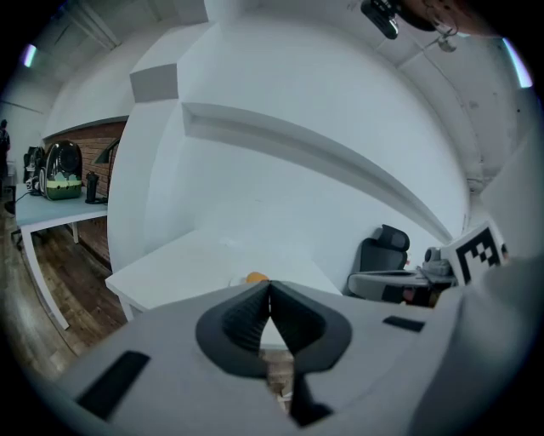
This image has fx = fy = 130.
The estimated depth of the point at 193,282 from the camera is 33.9 cm.
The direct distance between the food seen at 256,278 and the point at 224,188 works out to 55.0 cm.
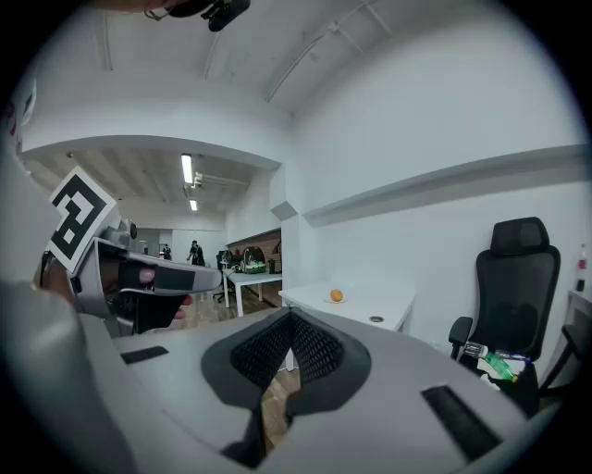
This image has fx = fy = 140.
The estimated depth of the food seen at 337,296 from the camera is 77.7 cm.
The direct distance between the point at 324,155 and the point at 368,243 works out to 91.4 cm.
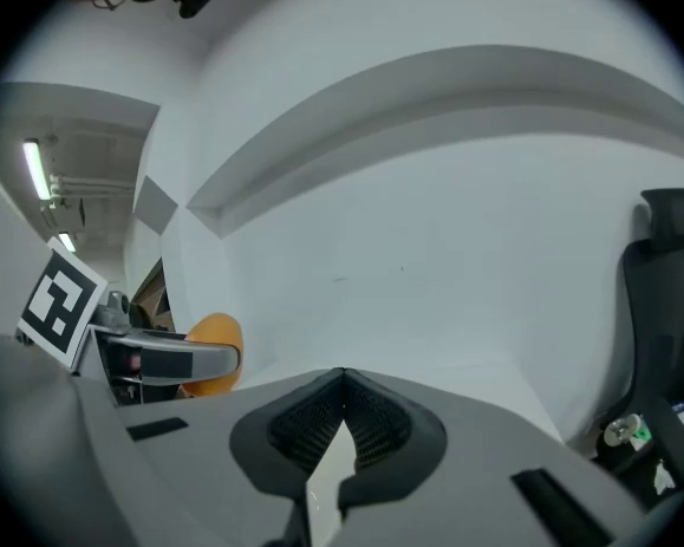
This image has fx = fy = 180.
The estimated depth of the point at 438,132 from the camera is 34.3 cm.
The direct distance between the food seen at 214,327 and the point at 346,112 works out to 54.6 cm.
